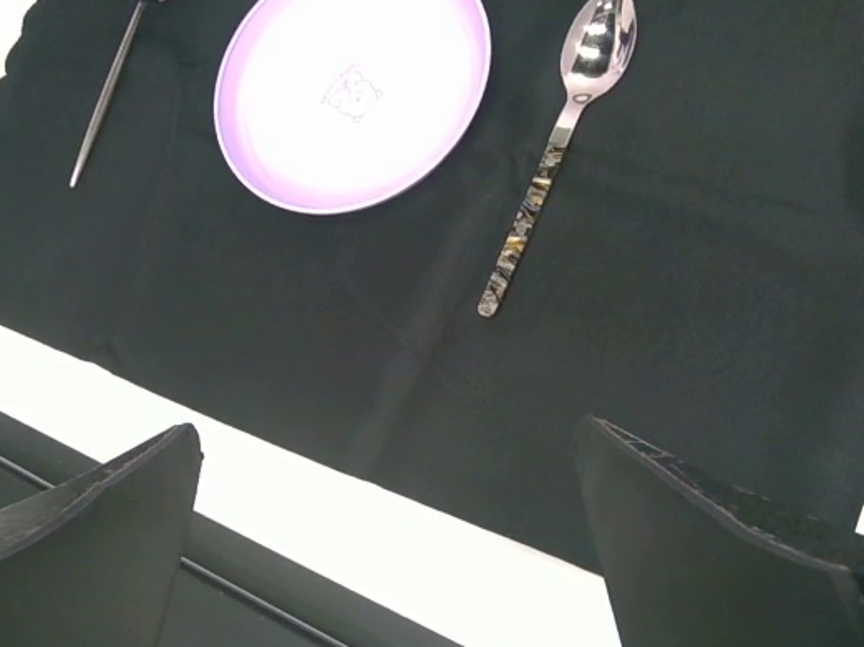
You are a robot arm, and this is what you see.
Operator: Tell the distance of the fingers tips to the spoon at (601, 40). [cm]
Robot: 34.4 cm in a straight line.
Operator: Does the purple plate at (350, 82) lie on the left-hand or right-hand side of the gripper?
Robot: Hmm, left.
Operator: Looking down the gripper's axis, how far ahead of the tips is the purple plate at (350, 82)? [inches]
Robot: Still 14.2 in.
